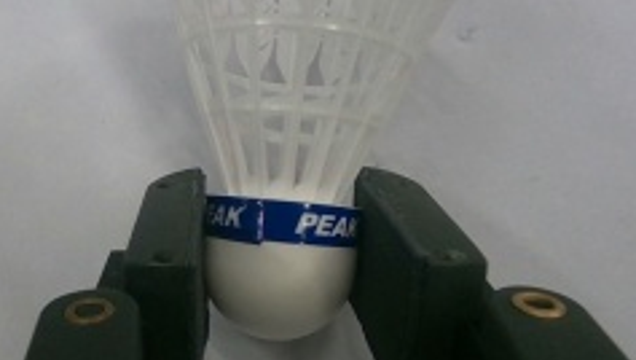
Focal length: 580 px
Estimate how far from the lens the white shuttlecock @ (301,84) is. Tell me briefly. -> 8.2cm, roughly.
please estimate depth for the surface at (538,304)
Tell me briefly. -> The surface at (538,304) sits about 7.5cm away.
The surface at (508,307) and the surface at (564,170): which is further from the camera? Tell me briefly. -> The surface at (564,170) sits farther back.
distance camera the surface at (135,200)
Tell me briefly. -> The camera is 11.8cm from the surface at (135,200).
Find the distance between the white shuttlecock @ (301,84) and the surface at (508,307). Tell me briefly. -> I get 3.9cm.
